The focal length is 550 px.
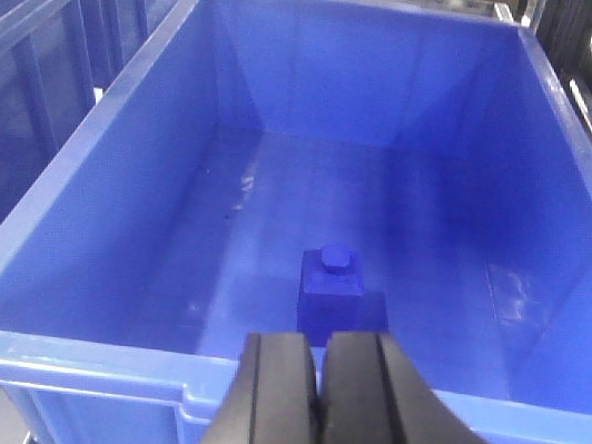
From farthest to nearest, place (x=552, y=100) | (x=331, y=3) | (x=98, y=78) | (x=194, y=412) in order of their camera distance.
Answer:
(x=98, y=78) → (x=331, y=3) → (x=552, y=100) → (x=194, y=412)

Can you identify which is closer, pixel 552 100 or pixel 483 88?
pixel 552 100

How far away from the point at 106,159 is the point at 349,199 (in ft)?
0.961

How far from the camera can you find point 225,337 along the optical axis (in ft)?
1.455

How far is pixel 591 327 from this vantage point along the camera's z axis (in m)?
0.331

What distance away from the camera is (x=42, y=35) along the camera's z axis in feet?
1.702

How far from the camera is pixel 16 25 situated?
1.546ft

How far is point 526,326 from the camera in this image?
0.424 metres

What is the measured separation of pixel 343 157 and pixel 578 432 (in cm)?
46.0

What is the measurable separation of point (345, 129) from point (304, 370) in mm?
589

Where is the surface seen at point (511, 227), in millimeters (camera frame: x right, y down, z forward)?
(196, 5, 489)

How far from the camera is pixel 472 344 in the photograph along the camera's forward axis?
0.457m

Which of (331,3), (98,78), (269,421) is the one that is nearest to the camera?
(269,421)

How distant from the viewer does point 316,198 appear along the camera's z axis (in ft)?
1.943

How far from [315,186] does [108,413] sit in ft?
1.239

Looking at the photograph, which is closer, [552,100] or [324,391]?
[324,391]

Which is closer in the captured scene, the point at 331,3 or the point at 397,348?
the point at 397,348

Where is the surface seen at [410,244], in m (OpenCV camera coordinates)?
(0.116, 0.022, 0.549)

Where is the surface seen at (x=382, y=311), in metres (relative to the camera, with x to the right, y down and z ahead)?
(0.076, 0.079, 0.478)

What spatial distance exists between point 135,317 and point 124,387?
0.747 feet

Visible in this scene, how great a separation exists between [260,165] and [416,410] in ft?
1.825

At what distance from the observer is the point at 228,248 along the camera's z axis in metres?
0.523

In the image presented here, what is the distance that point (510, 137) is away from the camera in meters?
0.530
